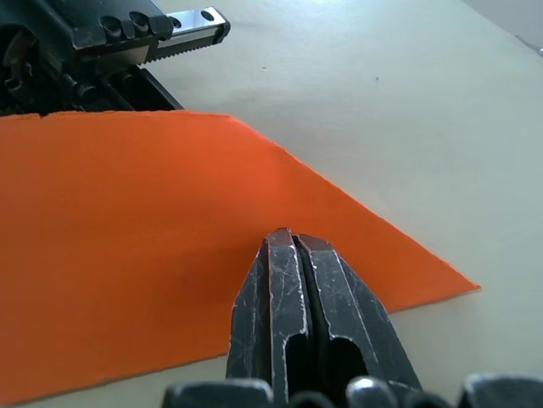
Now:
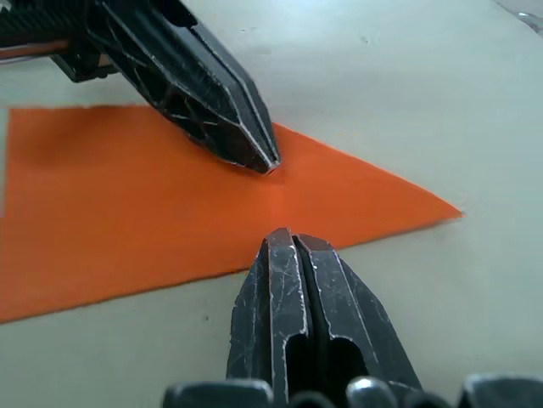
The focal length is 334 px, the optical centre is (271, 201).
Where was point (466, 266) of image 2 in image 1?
[482, 347]
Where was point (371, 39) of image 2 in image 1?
[381, 77]
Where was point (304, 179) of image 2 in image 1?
hidden
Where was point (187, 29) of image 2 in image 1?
moved
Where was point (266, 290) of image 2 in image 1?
on the gripper
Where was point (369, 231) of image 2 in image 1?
hidden
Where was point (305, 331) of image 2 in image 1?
on the gripper
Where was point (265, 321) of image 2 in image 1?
on the gripper
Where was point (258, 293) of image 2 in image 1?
on the gripper
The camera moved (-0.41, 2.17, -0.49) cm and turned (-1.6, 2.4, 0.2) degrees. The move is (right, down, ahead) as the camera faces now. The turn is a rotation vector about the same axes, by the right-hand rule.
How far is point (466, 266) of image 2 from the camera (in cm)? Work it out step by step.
Match in image 1: (482, 347)
Lens distortion: small
Corrected for the turn = (482, 347) rotated by (1.6, -2.4, -0.2) degrees = (461, 332)
Parallax in y = 332 - 266 = 66 px
Pixels from centre = 332 - 201 = 131 px
Depth = (focal length · move down - pixels from centre · move ahead) / parallax = (334 · 2.17 - 131 · (-0.49)) / 66 = (724.78 - (-64.19)) / 66 = 788.97 / 66 = 12.0 cm
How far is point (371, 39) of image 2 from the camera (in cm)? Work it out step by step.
Match in image 1: (381, 77)
Lens distortion: small
Corrected for the turn = (381, 77) rotated by (1.6, -2.4, -0.2) degrees = (366, 68)
Parallax in y = 68 - 39 = 29 px
Pixels from centre = 68 - 201 = -133 px
Depth = (focal length · move down - pixels from centre · move ahead) / parallax = (334 · 2.17 - (-133) · (-0.49)) / 29 = (724.78 - 65.17) / 29 = 659.61 / 29 = 22.7 cm
